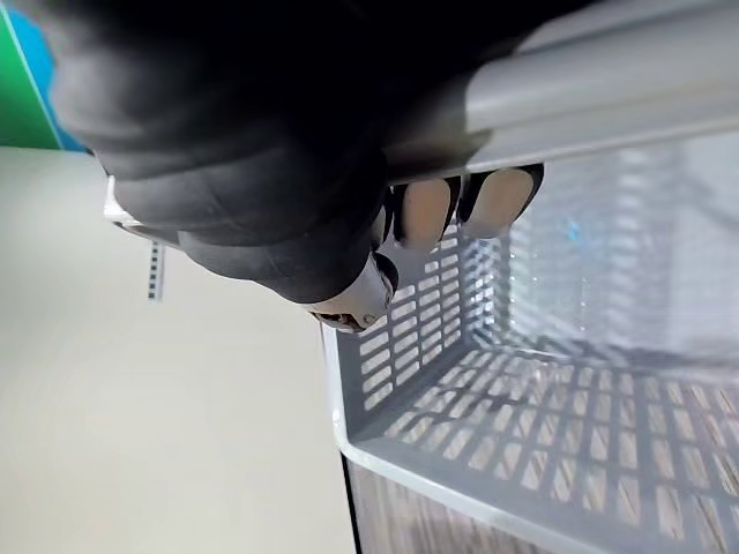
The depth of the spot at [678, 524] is 17.4 cm.
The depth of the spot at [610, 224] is 26.4 cm.
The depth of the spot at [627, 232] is 25.9 cm.
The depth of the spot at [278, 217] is 6.1 cm.
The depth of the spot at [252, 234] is 6.5 cm.
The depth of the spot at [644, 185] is 24.1 cm.
